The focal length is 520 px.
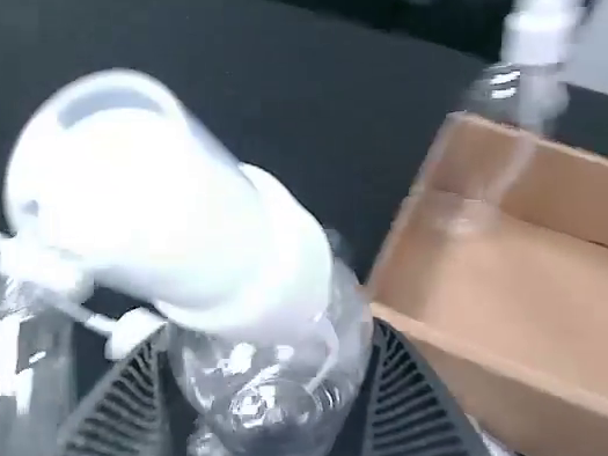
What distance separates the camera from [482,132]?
0.913 feet

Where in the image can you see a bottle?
(255, 416)

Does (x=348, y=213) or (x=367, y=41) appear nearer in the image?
(x=348, y=213)

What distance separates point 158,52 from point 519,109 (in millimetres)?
248

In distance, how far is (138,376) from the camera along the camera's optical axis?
0.103 meters

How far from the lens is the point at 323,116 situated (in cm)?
34.6

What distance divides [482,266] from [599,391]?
3.04 inches

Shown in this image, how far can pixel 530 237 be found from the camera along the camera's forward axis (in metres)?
0.293

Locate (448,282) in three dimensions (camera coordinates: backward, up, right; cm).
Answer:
(-27.1, -2.8, 7.4)

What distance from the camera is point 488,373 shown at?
0.191m

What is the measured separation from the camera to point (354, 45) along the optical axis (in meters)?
0.396

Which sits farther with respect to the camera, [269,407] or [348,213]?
[348,213]

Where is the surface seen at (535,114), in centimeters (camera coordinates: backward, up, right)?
(-24.8, 5.3, 10.7)

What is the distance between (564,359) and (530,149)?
10.4cm

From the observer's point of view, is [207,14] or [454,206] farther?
[207,14]

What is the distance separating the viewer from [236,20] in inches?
15.95

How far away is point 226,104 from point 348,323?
0.266m

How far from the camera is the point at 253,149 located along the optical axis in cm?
32.1
